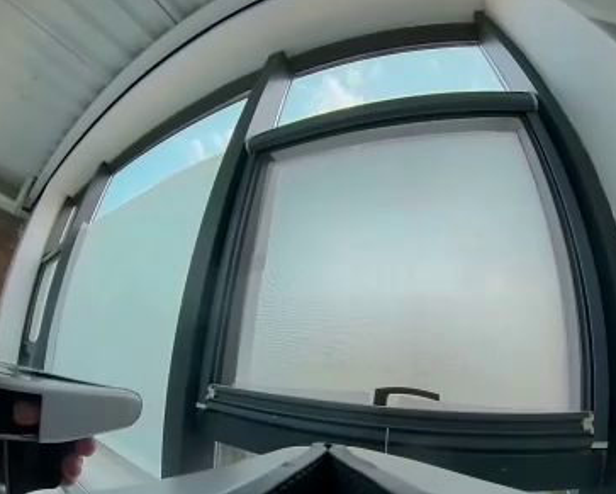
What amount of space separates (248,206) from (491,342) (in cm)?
70.4

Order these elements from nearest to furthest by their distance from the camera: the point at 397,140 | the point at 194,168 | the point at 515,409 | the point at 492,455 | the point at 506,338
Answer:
the point at 492,455 < the point at 515,409 < the point at 506,338 < the point at 397,140 < the point at 194,168

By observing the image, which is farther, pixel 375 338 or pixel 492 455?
pixel 375 338

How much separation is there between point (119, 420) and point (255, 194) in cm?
73.3

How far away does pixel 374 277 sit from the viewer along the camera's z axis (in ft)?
1.851

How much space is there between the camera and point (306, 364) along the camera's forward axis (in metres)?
0.528

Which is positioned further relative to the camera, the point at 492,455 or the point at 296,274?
the point at 296,274

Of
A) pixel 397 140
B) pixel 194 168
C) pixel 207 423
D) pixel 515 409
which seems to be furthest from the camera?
pixel 194 168

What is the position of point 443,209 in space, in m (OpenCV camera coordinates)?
(0.319, -0.101, 0.579)

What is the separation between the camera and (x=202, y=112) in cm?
140.9

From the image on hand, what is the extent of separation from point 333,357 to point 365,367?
7.6 centimetres

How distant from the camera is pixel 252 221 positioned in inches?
30.00

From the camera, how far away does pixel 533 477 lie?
0.208 meters

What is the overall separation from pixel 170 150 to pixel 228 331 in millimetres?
1263

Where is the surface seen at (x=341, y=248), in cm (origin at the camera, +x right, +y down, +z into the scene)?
(8.3, 0.3, 63.5)

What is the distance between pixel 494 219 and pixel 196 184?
1.026 m

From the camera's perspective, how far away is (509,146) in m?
0.593

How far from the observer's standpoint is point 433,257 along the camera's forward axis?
1.749 ft

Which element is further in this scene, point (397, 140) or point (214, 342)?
point (397, 140)

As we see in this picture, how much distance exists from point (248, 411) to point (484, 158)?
84.8cm

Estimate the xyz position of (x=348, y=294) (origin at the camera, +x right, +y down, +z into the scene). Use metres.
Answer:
(0.092, 0.106, 0.568)

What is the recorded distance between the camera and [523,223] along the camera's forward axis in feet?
1.599

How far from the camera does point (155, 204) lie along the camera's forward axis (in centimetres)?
113.9
